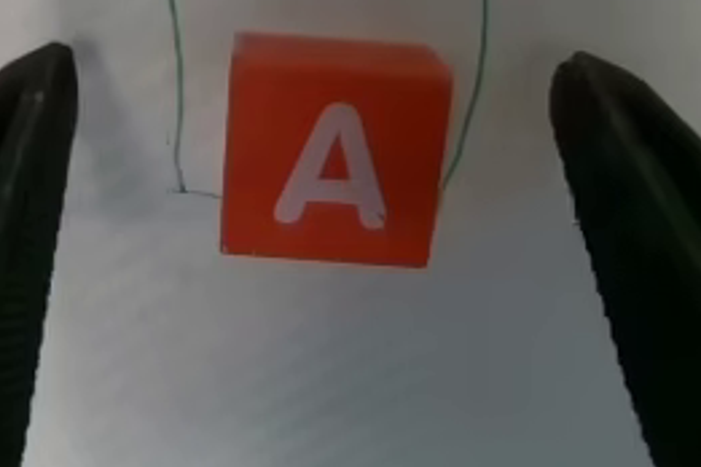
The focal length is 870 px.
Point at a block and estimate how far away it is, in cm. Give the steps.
Pixel: (342, 103)
Endpoints: (227, 142), (442, 158)
Span in pixels = √((442 - 227)² + (158 - 142)²) = 216 px
Real span ≈ 2.9 cm
Depth = focal length · real span / span in pixels = 870 · 2.9 / 216 = 11.7 cm
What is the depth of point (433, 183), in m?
0.118
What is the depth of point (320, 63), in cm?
11.6
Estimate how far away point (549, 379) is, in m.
0.143
